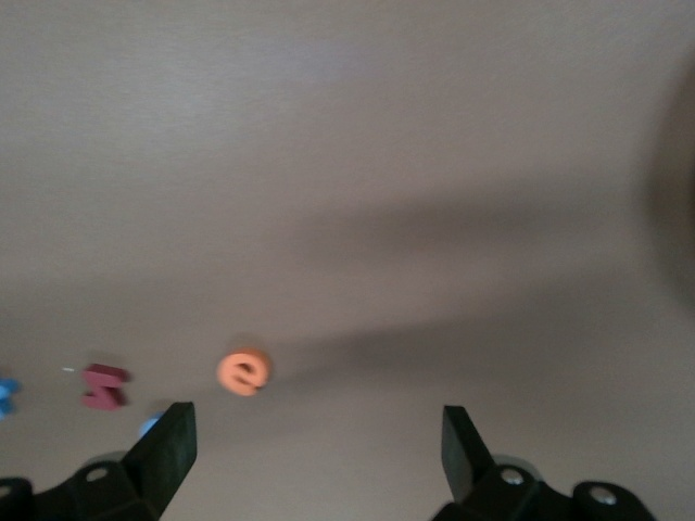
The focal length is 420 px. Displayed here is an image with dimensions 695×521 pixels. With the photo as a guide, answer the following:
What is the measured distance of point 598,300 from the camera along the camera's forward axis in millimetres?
227

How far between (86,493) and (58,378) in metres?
0.184

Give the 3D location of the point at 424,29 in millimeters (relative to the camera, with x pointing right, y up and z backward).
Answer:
(34, 109, -195)

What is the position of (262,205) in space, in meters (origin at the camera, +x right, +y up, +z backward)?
(-0.045, 0.029, -0.217)

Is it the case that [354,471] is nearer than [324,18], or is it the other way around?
[324,18]

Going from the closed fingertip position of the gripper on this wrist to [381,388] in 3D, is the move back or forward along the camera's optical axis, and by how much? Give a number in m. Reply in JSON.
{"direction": "forward", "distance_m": 0.080}

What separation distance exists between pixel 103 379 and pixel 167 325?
0.048m

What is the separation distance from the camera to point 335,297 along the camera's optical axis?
0.230 metres

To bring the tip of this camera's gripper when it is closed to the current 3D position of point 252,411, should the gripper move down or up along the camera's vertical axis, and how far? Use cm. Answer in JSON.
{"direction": "down", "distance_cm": 3.0}

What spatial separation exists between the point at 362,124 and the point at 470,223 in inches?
2.94

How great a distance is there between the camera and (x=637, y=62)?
0.196 meters

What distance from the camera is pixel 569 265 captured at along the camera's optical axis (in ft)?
0.730

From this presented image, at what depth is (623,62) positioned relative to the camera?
0.196 meters

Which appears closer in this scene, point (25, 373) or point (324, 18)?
point (324, 18)

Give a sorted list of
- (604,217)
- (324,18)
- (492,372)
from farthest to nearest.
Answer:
(492,372) → (604,217) → (324,18)

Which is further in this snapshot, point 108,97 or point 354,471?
point 354,471

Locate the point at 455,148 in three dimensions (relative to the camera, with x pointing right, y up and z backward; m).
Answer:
(0.052, 0.057, -0.208)

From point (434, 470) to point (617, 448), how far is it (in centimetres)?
11.0

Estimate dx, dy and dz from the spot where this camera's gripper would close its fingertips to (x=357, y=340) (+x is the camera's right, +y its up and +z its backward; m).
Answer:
(0.015, 0.016, -0.072)

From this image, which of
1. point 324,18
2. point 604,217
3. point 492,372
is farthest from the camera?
point 492,372

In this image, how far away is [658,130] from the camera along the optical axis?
204mm

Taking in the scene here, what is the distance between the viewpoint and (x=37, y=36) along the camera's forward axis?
198 millimetres

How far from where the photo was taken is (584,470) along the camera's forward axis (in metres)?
0.256

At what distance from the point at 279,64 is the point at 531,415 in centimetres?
23.7

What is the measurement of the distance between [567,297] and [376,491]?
16.5 cm

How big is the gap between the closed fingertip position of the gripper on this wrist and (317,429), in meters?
0.098

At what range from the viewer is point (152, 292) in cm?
23.1
